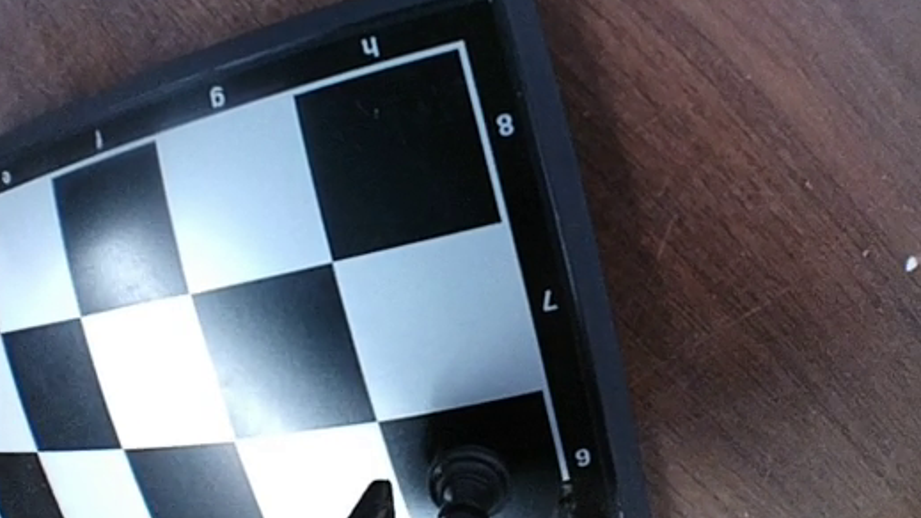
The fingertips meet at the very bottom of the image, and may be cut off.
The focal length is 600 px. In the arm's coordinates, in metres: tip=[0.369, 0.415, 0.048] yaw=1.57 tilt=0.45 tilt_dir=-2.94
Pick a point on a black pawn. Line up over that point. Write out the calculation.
Black pawn: pixel (469, 485)
Spot straight below the gripper: (474, 509)
Error right in the picture ≈ -0.002 m
Error up in the picture ≈ 0.001 m
Picture right, in the arm's axes = (cos(yaw), sin(yaw)) = (cos(1.57), sin(1.57)) = (0.001, 1.000)
Picture up, in the arm's axes = (-sin(yaw), cos(yaw)) = (-1.000, 0.001)
Move = error right * picture right + error up * picture up = -0.002 * (0.001, 1.000) + 0.001 * (-1.000, 0.001) = (-0.001, -0.002) m
New position = tip + move = (0.369, 0.415) + (-0.001, -0.002) = (0.368, 0.413) m
Length of the move = sqrt((-0.001)^2 + (-0.002)^2) = 0.002 m
Lined up to begin with (within 0.02 m)? 0.002 < 0.02, so yes
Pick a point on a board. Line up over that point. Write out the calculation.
Board: pixel (204, 304)
Spot straight below the gripper: (474, 509)
Error right in the picture ≈ -0.054 m
Error up in the picture ≈ 0.033 m
Picture right, in the arm's axes = (cos(yaw), sin(yaw)) = (cos(1.57), sin(1.57)) = (0.001, 1.000)
Picture up, in the arm's axes = (-sin(yaw), cos(yaw)) = (-1.000, 0.001)
Move = error right * picture right + error up * picture up = -0.054 * (0.001, 1.000) + 0.033 * (-1.000, 0.001) = (-0.033, -0.054) m
New position = tip + move = (0.369, 0.415) + (-0.033, -0.054) = (0.336, 0.361) m
Length of the move = sqrt((-0.033)^2 + (-0.054)^2) = 0.063 m
Lined up to begin with (within 0.02 m)? 0.063 >= 0.02, so no
